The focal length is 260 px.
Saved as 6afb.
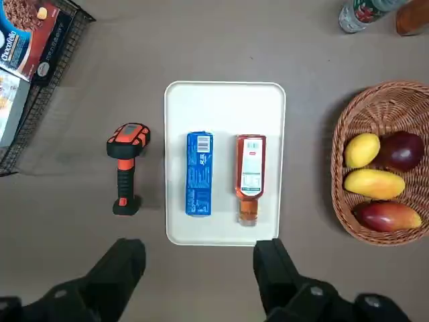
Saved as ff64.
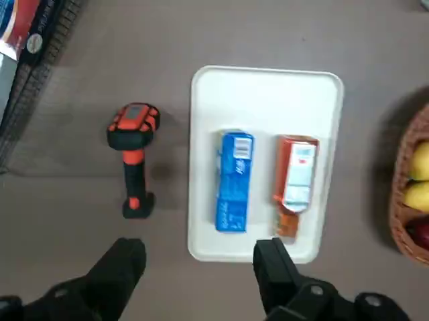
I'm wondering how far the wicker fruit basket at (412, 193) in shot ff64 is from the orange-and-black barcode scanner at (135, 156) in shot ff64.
I get 0.490 m.

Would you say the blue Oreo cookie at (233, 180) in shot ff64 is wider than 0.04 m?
yes

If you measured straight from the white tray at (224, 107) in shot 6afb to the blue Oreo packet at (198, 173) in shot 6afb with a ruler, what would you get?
Straight line: 0.159 m.

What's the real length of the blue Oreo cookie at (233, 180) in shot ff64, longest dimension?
It measures roughly 0.183 m.

